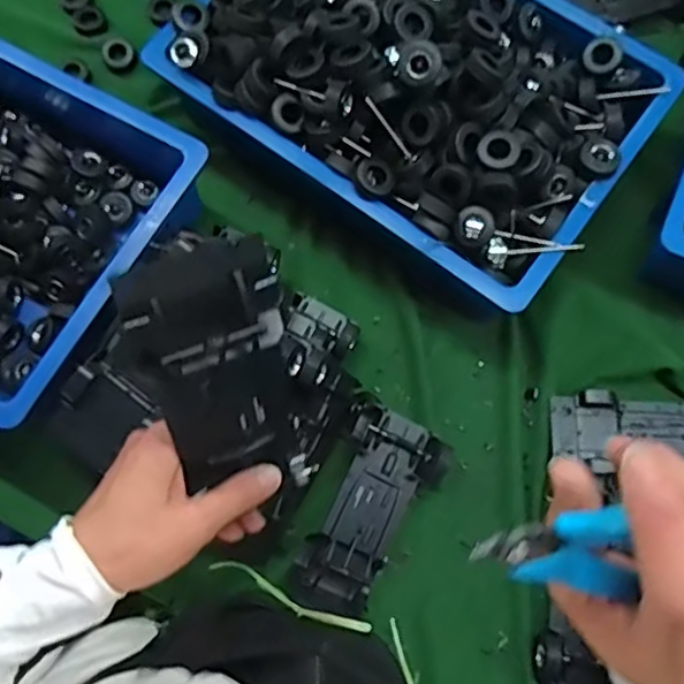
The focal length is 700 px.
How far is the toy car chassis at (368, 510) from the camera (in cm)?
64.5
